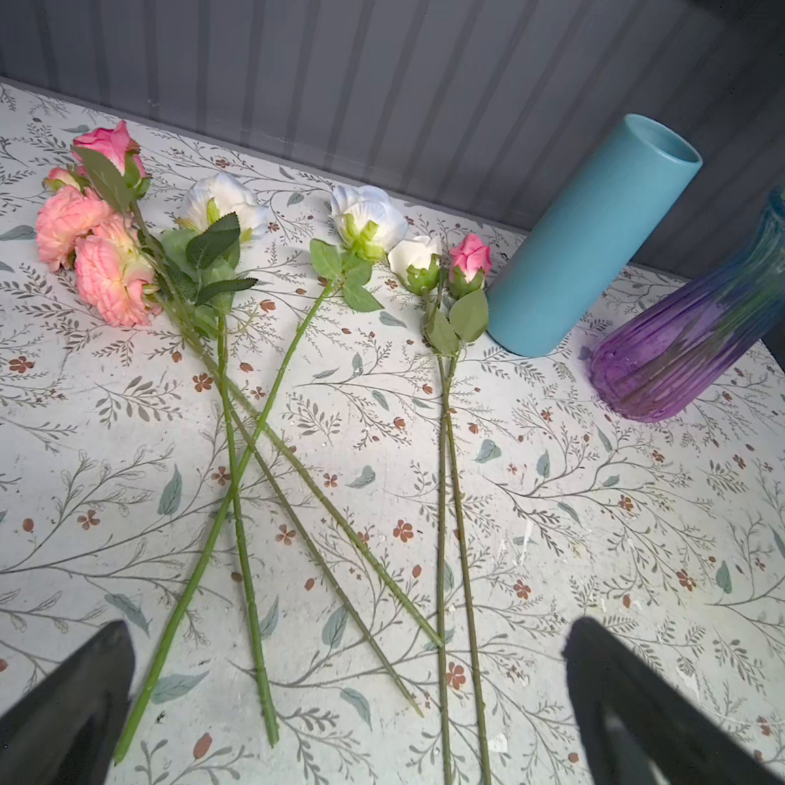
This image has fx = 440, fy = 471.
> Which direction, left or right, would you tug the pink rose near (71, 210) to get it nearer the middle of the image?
right
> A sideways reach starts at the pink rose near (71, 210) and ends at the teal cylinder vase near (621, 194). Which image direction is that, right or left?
right
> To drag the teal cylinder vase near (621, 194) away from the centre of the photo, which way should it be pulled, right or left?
right
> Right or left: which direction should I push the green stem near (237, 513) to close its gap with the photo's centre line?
right
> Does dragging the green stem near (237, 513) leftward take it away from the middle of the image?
yes
